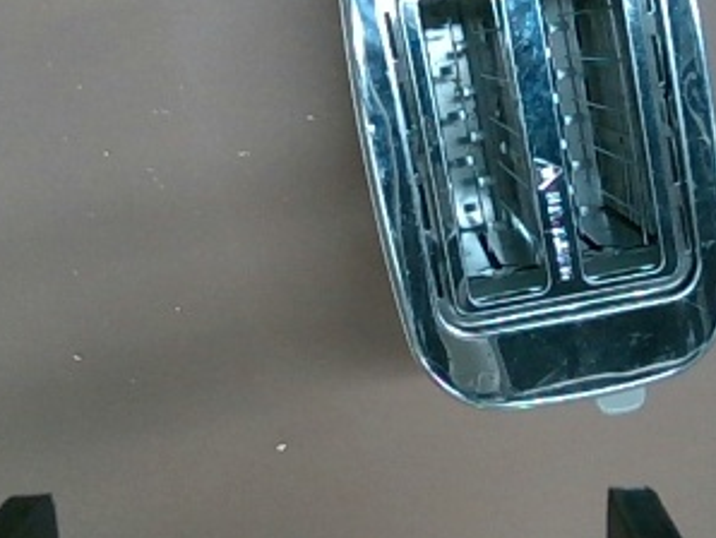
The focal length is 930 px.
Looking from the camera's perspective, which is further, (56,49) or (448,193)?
(56,49)

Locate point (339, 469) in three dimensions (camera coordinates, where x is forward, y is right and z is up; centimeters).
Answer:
(63.1, -1.1, -13.1)

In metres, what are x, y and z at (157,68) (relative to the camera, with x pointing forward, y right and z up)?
(0.573, -0.124, 0.125)

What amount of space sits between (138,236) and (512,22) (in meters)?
0.305

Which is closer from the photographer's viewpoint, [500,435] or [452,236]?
[452,236]

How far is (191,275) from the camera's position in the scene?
0.602 m

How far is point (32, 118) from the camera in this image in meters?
0.582

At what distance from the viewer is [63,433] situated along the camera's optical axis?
0.630 meters

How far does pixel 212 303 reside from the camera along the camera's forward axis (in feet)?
1.990

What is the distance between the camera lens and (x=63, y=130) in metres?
0.583

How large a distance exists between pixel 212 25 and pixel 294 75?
2.32 inches

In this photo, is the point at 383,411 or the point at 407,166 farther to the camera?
the point at 383,411

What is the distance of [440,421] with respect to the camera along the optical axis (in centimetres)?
62.1

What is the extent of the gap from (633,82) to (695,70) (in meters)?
0.027

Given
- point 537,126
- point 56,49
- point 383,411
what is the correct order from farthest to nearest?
point 383,411, point 56,49, point 537,126

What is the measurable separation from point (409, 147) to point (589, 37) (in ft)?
0.454

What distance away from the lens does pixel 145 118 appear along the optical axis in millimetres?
580

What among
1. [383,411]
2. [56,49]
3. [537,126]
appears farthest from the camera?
[383,411]

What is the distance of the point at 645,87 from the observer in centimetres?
40.3

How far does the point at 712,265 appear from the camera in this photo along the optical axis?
417mm

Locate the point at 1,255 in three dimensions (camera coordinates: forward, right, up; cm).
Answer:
(60.3, -22.7, 1.0)

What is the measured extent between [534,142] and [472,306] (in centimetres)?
7.9

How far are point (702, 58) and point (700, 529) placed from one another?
36.5 cm
